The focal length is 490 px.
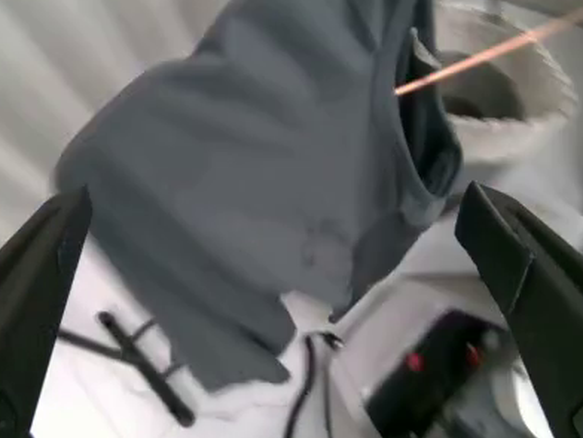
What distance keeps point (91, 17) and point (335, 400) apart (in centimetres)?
108.5

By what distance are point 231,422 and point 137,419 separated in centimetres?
24.5

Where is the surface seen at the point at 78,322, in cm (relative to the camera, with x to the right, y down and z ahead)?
(-61.1, 29.7, 132.4)

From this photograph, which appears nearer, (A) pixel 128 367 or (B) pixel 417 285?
(B) pixel 417 285

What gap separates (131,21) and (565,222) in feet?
4.045

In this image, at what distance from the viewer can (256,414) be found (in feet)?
3.825

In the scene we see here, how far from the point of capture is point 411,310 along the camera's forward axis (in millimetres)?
990

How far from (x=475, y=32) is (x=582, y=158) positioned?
1.677ft

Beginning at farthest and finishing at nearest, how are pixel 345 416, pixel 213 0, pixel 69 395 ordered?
pixel 213 0, pixel 69 395, pixel 345 416

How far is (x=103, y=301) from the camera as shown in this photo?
4.406ft

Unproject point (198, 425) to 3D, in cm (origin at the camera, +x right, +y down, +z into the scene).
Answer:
(-23.0, 50.7, 117.1)

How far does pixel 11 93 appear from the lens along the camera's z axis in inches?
45.98

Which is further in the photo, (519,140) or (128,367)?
(128,367)

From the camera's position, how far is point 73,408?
1.218 m

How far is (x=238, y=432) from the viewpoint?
1.153 meters

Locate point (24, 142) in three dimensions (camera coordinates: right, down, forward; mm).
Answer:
(-742, -213, 1263)

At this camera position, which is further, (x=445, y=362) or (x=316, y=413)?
(x=316, y=413)

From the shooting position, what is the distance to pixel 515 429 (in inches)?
18.87

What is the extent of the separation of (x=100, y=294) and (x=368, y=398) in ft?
2.695

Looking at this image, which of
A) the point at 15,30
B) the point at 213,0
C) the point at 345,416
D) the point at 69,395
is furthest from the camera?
the point at 213,0

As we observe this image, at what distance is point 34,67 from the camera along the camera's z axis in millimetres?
1164

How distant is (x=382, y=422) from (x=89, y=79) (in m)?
1.132

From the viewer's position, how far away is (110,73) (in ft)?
4.416
